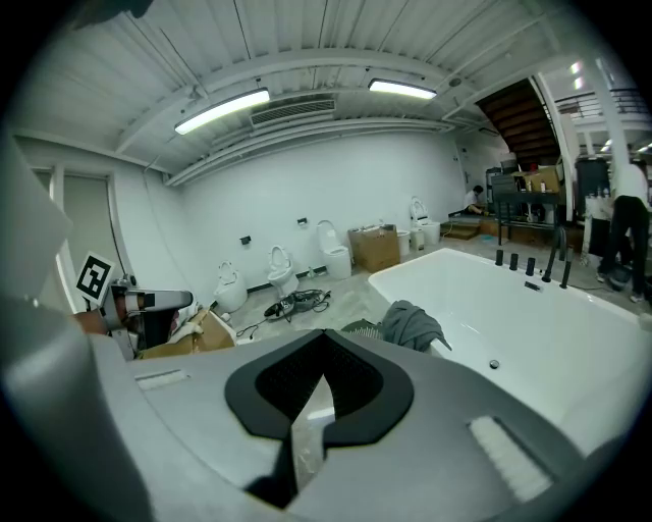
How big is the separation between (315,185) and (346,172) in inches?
25.78

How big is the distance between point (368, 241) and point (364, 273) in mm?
538

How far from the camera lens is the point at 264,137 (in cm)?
197.8

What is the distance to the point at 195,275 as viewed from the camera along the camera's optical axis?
2.52 metres

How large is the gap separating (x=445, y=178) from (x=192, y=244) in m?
5.93

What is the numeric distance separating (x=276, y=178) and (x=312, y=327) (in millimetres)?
2513

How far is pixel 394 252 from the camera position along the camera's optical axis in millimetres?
2311

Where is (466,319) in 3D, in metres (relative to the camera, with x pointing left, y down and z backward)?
(-0.945, 0.434, -0.799)

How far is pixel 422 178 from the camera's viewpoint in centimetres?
294.8

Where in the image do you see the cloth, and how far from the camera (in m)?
(411, 323), 0.495 m

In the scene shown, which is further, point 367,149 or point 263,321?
point 367,149

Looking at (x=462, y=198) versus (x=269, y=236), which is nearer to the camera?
(x=269, y=236)

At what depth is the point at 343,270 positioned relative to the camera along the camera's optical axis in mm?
2398

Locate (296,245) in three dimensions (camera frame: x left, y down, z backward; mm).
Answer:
(579, -208, -2861)

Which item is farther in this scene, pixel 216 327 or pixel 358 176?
pixel 358 176

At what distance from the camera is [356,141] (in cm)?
259.9

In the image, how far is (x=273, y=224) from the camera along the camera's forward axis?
2722mm

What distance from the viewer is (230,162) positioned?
2.29 metres
